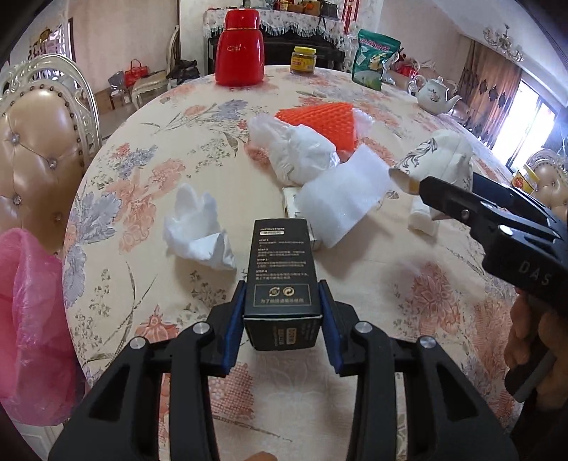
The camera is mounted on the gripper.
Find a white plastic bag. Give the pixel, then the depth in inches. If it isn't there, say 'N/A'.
298,152, 8 inches

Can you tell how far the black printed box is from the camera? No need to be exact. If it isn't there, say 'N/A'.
5 inches.

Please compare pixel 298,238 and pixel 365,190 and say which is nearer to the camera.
Pixel 298,238.

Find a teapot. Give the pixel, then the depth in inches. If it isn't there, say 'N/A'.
435,95, 22 inches

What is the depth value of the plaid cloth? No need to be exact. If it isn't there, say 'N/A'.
N/A

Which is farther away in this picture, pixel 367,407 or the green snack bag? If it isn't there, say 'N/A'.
The green snack bag.

